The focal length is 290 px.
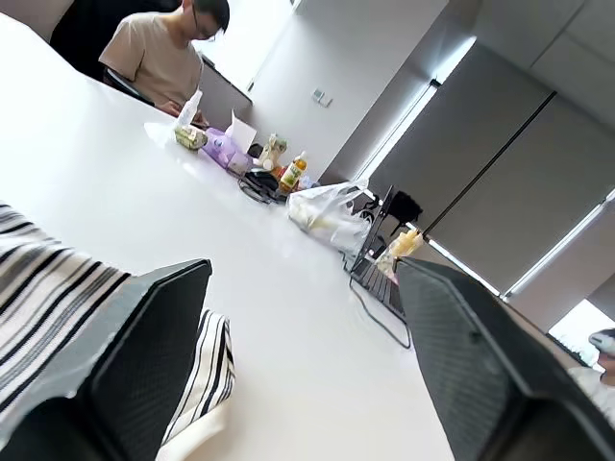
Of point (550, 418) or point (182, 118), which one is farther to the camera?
point (182, 118)

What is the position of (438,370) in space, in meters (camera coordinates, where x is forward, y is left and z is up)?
(0.073, -0.033, -0.030)

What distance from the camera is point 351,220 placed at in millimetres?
826

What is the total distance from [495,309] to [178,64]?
176.1 centimetres

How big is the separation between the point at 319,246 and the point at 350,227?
4.09 inches

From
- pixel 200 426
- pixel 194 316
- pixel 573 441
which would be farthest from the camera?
pixel 200 426

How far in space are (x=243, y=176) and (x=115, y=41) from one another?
94.9 centimetres

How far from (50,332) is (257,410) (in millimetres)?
147

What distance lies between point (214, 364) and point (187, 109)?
848 mm

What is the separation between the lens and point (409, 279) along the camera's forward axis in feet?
0.298

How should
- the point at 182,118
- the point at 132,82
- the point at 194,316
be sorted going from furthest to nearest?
the point at 132,82 → the point at 182,118 → the point at 194,316

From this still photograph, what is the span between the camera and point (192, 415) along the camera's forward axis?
18.2cm

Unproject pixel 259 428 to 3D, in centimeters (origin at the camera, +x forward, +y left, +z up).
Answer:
(21.4, 3.3, -13.2)

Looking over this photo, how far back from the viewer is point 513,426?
51 millimetres

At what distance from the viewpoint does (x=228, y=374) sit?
22.3 centimetres

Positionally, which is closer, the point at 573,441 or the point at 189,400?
the point at 573,441

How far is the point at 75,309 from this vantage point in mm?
196

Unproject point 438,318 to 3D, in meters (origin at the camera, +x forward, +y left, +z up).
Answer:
(0.073, -0.033, -0.018)

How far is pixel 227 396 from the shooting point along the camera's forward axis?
20.9 cm

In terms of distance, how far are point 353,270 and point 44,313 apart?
64.8 cm

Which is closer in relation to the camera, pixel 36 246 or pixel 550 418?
pixel 550 418

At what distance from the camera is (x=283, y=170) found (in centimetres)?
119.8

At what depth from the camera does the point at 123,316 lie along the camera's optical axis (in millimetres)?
63
